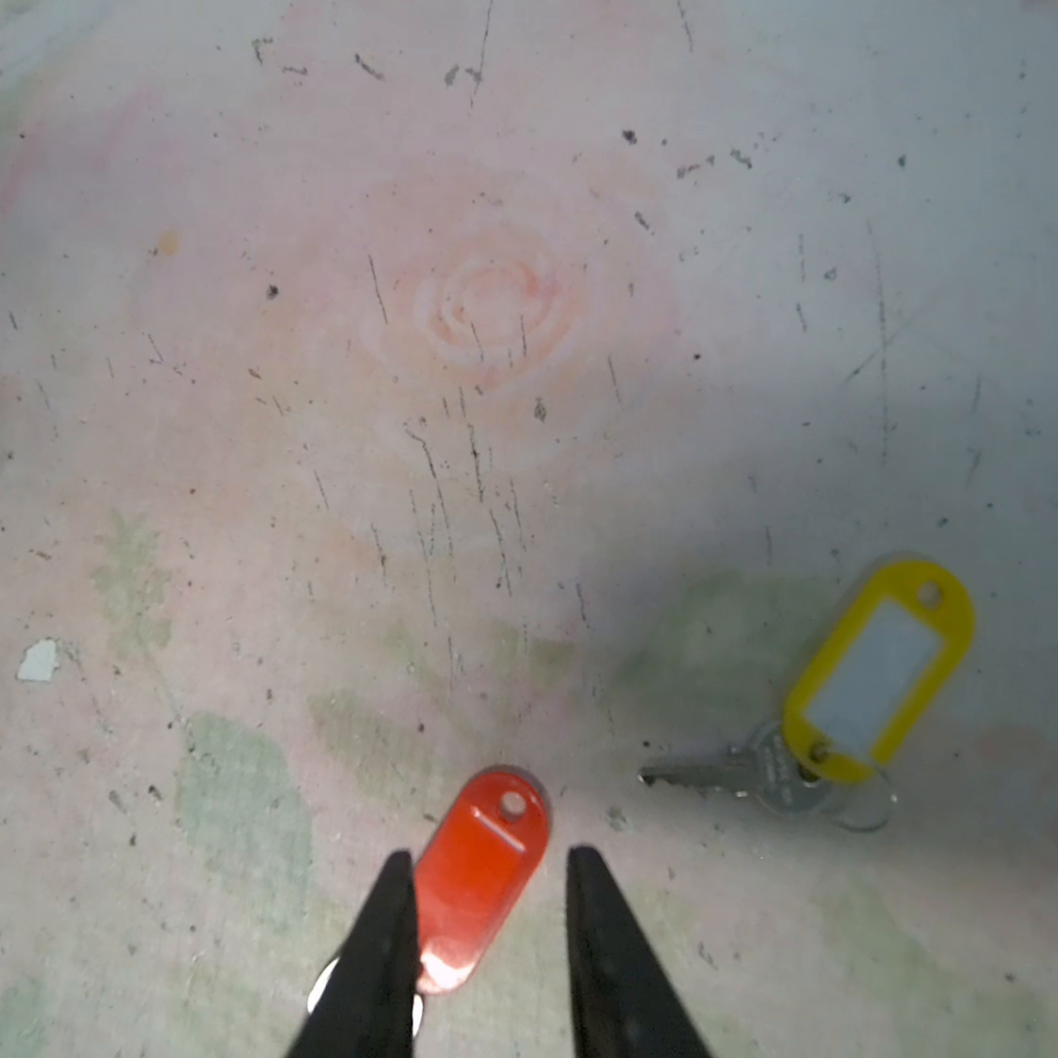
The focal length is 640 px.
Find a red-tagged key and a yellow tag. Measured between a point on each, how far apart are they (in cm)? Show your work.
Red-tagged key: pixel (484, 852), depth ≈ 14.3 cm
Yellow tag: pixel (899, 640), depth ≈ 13.6 cm
Gap across the image ≈ 10.0 cm
Depth gap = 14.3 − 13.6 = 0.7 cm
Straight-line distance = √(gap across the image² + depth gap²) = √(10.0² + 0.7²) = 10.0 cm
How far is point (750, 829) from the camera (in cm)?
13.8
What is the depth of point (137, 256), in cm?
16.9
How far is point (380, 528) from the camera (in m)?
0.154
